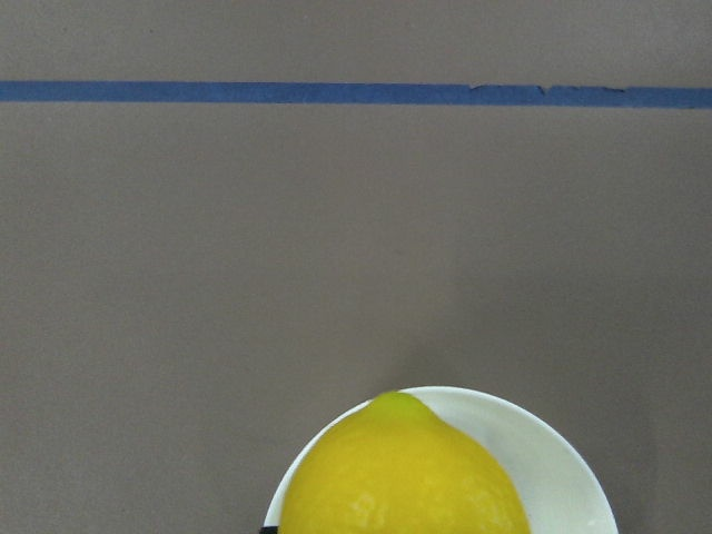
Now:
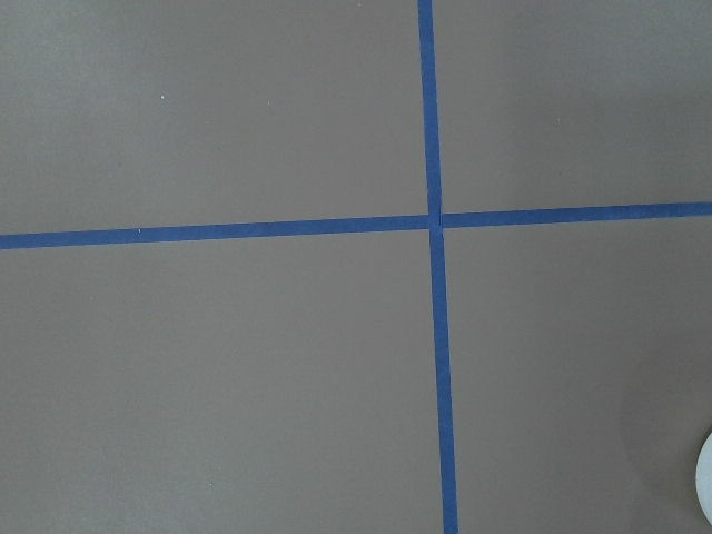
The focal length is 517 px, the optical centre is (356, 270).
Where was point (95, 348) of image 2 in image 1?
out of view
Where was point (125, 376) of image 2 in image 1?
out of view
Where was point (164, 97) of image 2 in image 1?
out of view
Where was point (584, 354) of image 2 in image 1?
[160, 297]
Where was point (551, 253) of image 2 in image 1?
[128, 143]
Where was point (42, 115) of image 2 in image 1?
out of view
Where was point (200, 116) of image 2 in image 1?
out of view
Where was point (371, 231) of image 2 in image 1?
out of view
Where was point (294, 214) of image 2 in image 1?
out of view
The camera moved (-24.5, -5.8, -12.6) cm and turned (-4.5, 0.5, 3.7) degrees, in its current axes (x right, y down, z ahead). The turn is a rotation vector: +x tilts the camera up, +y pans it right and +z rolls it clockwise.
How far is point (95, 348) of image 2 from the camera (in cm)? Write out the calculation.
In image 1: out of view, so can't triangulate
Depth by eye: about 36.0 cm
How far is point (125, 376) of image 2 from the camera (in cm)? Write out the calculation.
In image 1: out of view, so can't triangulate
Depth by eye: about 36.0 cm
